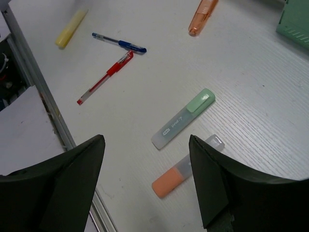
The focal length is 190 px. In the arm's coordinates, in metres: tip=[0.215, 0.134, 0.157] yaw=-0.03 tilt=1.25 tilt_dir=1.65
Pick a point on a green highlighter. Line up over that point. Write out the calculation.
Green highlighter: at (183, 118)
Where the gripper would land: (180, 160)
Offset right in the picture ≈ 0.008 m
Offset up in the picture ≈ 0.062 m
Picture right, in the arm's axes = (cos(yaw), sin(yaw)) = (cos(-0.03), sin(-0.03)) = (1.000, -0.030)
Picture up, in the arm's axes = (-sin(yaw), cos(yaw)) = (0.030, 1.000)
Move = offset right × picture right + offset up × picture up = 0.008 × (1.000, -0.030) + 0.062 × (0.030, 1.000) = (0.010, 0.062) m
Target = tip + move = (0.215, 0.134) + (0.010, 0.062) = (0.225, 0.196) m
Length of the move = √(0.010² + 0.062²) = 0.063 m
Lined up before the move (within 0.02 m)? 0.063 ≥ 0.02, so no
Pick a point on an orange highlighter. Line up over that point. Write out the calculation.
Orange highlighter: at (186, 173)
Where the gripper would land: (180, 160)
Offset right in the picture ≈ 0.008 m
Offset up in the picture ≈ -0.017 m
Picture right, in the arm's axes = (cos(yaw), sin(yaw)) = (cos(-0.03), sin(-0.03)) = (1.000, -0.030)
Picture up, in the arm's axes = (-sin(yaw), cos(yaw)) = (0.030, 1.000)
Move = offset right × picture right + offset up × picture up = 0.008 × (1.000, -0.030) + (-0.017) × (0.030, 1.000) = (0.007, -0.017) m
Target = tip + move = (0.215, 0.134) + (0.007, -0.017) = (0.222, 0.117) m
Length of the move = √(0.007² + (-0.017)²) = 0.018 m
Lined up before the move (within 0.02 m)? 0.018 < 0.02, so yes
